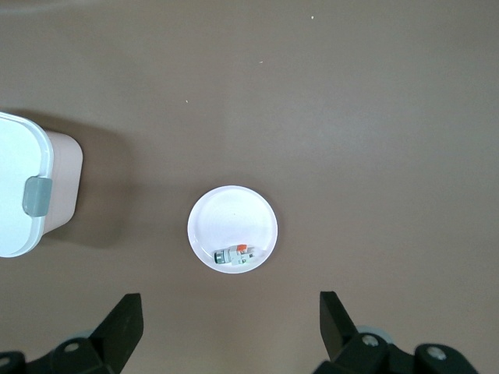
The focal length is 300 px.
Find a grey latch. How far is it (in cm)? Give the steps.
Pixel: (37, 188)
Edges: (34, 217), (39, 177)
Size in the image = sqrt((39 - 34)**2 + (217 - 177)**2) = 40 px
Physical size ~ 6.5 cm
Distance from the camera = focal length * physical size / size in the image = 300 * 6.5 / 40 = 48.8 cm
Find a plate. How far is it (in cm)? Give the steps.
Pixel: (231, 216)
Edges: (188, 229), (277, 229)
Size in the image = 277 - 188 = 89 px
Physical size ~ 18.4 cm
Distance from the camera = focal length * physical size / size in the image = 300 * 18.4 / 89 = 62.0 cm
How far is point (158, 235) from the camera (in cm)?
64.8
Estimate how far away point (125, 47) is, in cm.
61.0
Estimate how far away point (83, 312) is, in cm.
67.7
